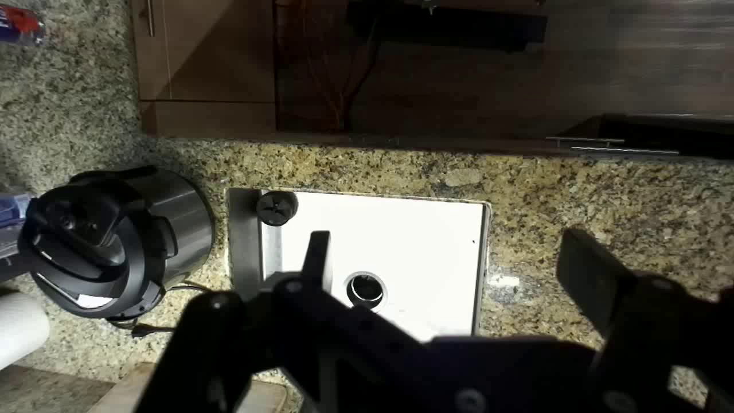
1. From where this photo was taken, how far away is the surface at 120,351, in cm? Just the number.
102.7
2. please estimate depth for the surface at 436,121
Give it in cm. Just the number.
157.8
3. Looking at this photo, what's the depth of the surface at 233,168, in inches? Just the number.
32.9
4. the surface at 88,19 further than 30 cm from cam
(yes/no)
yes
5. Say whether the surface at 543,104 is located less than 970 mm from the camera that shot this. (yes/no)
no
